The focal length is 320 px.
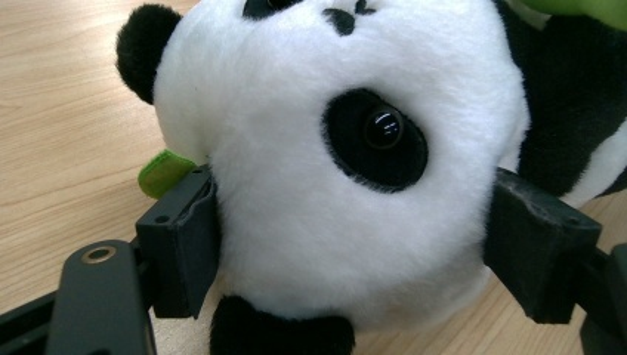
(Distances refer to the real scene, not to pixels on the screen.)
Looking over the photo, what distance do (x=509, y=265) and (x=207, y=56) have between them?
0.313 ft

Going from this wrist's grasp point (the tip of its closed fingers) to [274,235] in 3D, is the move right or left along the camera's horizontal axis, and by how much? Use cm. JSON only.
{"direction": "left", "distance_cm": 2.0}

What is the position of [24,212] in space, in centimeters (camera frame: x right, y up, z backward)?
(-12.4, -1.5, -13.6)

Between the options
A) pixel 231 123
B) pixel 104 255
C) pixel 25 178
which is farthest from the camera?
pixel 25 178

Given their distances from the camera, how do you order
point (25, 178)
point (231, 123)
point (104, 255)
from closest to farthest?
1. point (104, 255)
2. point (231, 123)
3. point (25, 178)

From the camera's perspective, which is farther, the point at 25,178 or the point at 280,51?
the point at 25,178

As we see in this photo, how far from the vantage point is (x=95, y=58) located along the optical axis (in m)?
0.203

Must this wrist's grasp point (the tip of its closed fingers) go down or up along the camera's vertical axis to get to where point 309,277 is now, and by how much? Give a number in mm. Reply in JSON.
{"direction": "down", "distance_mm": 23}

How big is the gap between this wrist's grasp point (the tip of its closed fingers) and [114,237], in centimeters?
10.0

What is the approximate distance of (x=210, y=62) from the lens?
91mm

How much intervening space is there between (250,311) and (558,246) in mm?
68

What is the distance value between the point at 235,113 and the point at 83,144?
12.5cm

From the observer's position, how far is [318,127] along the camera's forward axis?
7.4cm

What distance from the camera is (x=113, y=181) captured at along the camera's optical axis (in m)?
0.152

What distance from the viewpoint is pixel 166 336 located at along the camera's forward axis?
4.65 inches

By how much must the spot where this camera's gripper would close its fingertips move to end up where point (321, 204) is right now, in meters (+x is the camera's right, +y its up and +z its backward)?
(-0.008, -0.004, 0.035)

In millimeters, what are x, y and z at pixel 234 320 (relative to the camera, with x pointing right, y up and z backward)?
(-19, -34, -76)

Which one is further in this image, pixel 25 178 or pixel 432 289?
pixel 25 178

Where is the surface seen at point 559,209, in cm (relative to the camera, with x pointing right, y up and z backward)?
(5.1, -0.7, -6.6)

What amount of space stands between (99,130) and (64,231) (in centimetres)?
5.9

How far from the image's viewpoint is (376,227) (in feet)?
0.249

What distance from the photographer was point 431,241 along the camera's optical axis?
0.081m

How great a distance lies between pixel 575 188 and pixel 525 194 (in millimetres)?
54

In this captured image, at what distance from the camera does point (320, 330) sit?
0.073 metres

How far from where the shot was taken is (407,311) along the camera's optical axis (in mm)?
87

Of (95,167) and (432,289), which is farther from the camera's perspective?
(95,167)

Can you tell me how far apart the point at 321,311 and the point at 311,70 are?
0.186 ft
